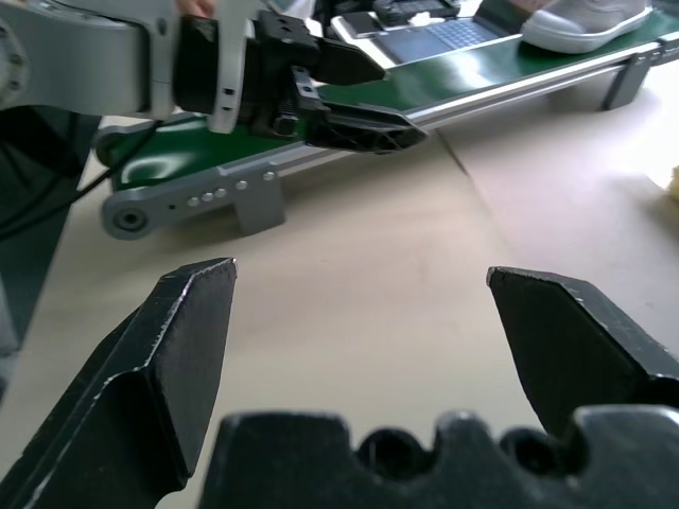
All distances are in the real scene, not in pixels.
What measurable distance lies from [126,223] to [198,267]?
0.253 meters

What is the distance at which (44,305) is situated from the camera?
0.319 metres

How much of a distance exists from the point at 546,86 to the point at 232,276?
45.0cm

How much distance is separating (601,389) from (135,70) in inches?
9.50

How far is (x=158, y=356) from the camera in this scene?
6.0 cm

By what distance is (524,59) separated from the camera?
1.451 ft

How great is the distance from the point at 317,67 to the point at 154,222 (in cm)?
16.3

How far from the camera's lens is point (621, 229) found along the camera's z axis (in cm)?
37.0

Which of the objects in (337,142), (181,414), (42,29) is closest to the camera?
(181,414)

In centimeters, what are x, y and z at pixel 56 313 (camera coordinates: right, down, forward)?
(-21.1, 4.5, 31.5)

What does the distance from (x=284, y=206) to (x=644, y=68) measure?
447mm

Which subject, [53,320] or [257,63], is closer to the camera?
[257,63]

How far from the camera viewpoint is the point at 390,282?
0.333 meters

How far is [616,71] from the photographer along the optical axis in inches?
18.69

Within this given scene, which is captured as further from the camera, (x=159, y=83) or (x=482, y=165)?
(x=482, y=165)

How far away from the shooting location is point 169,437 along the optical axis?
0.062 meters

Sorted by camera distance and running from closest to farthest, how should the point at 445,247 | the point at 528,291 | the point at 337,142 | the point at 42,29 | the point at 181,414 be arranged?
1. the point at 181,414
2. the point at 528,291
3. the point at 42,29
4. the point at 337,142
5. the point at 445,247

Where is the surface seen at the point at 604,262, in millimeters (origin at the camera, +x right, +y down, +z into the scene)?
(221, 7, 344)

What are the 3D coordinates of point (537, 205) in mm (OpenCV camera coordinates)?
(190, -46, 395)

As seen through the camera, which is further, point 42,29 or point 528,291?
point 42,29

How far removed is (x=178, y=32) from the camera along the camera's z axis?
219mm

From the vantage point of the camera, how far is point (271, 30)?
23.7 cm

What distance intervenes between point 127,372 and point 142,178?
0.977ft
